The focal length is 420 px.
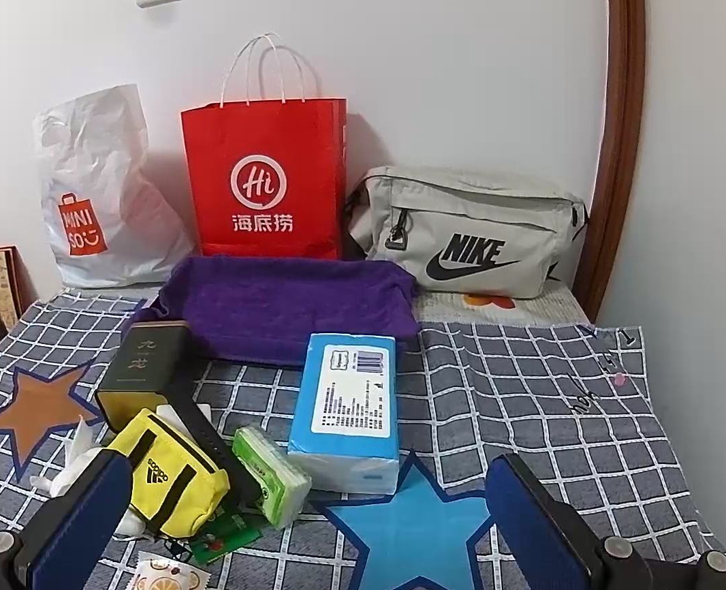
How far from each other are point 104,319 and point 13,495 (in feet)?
1.042

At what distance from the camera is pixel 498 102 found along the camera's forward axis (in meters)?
0.648

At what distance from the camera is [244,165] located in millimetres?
583

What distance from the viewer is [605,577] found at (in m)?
0.056

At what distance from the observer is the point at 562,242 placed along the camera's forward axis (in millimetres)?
624

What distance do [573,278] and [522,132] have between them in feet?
1.050

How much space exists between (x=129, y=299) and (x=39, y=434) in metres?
0.286

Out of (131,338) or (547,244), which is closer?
(131,338)

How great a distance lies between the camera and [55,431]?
0.349 m

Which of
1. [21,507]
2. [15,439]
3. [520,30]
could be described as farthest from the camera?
[520,30]

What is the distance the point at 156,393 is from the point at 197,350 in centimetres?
11.1

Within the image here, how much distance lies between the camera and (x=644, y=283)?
2.024 feet

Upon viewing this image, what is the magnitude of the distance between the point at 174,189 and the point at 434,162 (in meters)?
0.475

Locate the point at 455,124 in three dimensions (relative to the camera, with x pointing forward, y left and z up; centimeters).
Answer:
(67.0, -16.4, 29.3)

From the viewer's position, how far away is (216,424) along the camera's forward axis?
0.392 m

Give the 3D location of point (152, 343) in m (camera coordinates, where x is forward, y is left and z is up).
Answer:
(0.402, 0.221, -0.049)

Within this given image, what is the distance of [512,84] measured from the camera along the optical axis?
24.84 inches

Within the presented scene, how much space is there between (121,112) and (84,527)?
59.2cm

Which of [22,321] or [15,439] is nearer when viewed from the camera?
[15,439]

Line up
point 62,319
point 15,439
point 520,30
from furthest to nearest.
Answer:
point 520,30 → point 62,319 → point 15,439

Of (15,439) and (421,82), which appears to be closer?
(15,439)

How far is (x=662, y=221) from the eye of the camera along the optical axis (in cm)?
56.2

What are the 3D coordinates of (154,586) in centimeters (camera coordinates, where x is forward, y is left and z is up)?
(23.2, 15.3, -22.0)
